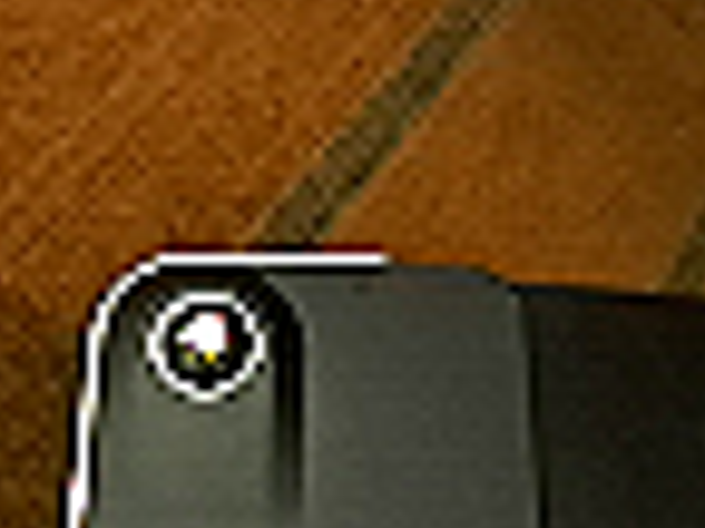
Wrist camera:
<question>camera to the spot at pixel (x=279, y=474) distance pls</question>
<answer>The spot at pixel (x=279, y=474) sits about 43.8 cm away.</answer>
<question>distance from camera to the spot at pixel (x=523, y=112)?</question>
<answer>87.2 cm from the camera.</answer>
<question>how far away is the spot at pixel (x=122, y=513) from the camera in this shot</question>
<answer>It's roughly 42.9 cm from the lens.</answer>
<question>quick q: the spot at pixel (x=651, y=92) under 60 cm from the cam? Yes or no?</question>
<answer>No.</answer>
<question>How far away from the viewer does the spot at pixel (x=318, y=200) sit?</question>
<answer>80.0 cm, roughly.</answer>
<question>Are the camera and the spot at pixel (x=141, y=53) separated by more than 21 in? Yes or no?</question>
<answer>Yes.</answer>
